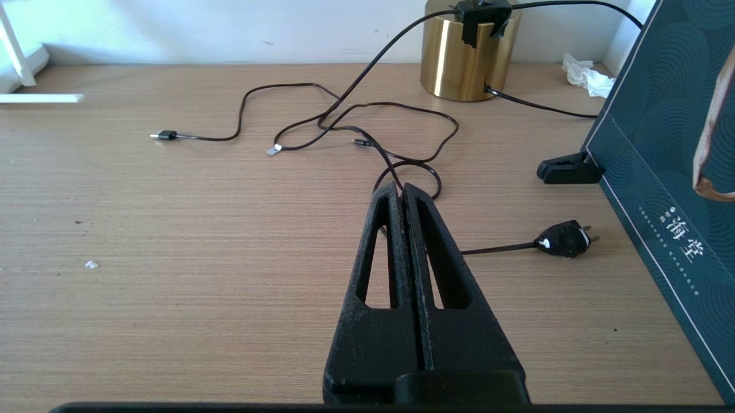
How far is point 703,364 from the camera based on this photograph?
0.901ft

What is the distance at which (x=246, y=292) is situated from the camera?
12.27 inches

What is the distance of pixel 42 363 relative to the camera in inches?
10.73

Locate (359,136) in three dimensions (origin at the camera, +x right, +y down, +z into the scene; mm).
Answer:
(-15, -86, 460)

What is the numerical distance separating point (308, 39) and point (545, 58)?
14.48 inches

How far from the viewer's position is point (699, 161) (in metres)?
0.26

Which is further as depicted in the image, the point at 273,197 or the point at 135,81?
the point at 135,81

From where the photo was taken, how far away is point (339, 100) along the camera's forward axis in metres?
0.49

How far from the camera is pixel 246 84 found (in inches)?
21.30

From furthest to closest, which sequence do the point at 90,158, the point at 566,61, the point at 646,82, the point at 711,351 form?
the point at 566,61 > the point at 90,158 > the point at 646,82 > the point at 711,351

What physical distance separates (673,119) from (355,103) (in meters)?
0.34

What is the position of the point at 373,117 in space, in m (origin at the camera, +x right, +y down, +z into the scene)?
(0.003, -0.115, 0.484)

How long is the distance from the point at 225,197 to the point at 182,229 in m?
0.05

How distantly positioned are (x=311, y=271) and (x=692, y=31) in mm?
355

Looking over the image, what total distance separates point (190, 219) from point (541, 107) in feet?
1.44

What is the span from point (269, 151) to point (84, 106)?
0.960 feet

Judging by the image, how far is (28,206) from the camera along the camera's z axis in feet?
1.25

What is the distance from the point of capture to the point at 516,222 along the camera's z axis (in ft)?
1.20

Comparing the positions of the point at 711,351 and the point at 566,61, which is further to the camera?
the point at 566,61

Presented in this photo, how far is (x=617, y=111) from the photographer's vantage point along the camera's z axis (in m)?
0.37

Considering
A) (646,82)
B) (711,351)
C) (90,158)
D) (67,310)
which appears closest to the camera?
(711,351)

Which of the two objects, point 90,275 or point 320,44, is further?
point 320,44

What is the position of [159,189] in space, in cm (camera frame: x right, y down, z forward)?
(-22.7, -1.8, 39.7)
